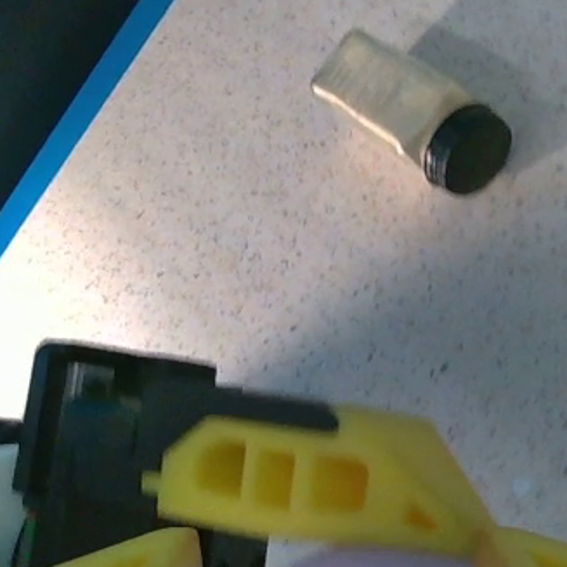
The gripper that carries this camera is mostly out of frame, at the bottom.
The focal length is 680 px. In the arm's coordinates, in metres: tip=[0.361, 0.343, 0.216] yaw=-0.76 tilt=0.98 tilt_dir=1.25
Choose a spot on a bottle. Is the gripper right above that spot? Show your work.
Bottle: pixel (406, 103)
Going straight down, the gripper lands at: (387, 565)
Gap right in the picture ≈ -0.055 m (measured in the arm's xy plane; from this camera angle, the point appears right of the landing spot)
Gap up in the picture ≈ 0.207 m
Picture right, in the arm's axes = (cos(yaw), sin(yaw)) = (cos(-0.76), sin(-0.76)) = (0.725, -0.689)
Picture up, in the arm's axes = (-sin(yaw), cos(yaw)) = (0.689, 0.725)
Move = gap right · picture right + gap up · picture up = -0.055 · (0.725, -0.689) + 0.207 · (0.689, 0.725) = (0.103, 0.188) m
Target = tip + move = (0.361, 0.343) + (0.103, 0.188) = (0.464, 0.531) m
Length of the move = √(0.103² + 0.188²) = 0.214 m
Lined up (within 0.02 m)? 0.214 ≥ 0.02, so no
